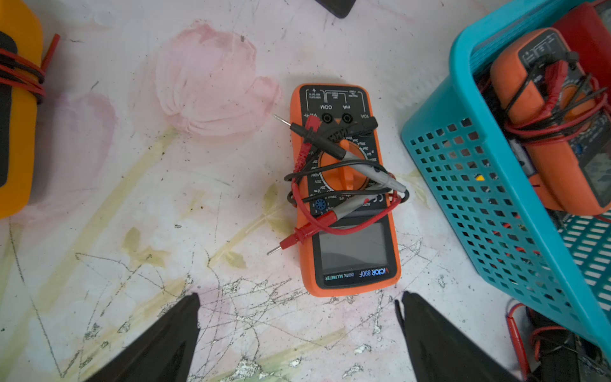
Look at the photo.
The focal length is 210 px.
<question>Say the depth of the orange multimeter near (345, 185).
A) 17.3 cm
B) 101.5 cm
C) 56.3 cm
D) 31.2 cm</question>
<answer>A</answer>
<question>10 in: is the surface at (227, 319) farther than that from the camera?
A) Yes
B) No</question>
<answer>B</answer>
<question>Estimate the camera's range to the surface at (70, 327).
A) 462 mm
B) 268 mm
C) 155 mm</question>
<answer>C</answer>
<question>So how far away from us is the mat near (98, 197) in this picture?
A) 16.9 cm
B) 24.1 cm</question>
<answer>A</answer>
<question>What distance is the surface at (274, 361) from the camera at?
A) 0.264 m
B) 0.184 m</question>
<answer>B</answer>
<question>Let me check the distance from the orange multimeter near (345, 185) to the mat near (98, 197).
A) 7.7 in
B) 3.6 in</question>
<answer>A</answer>
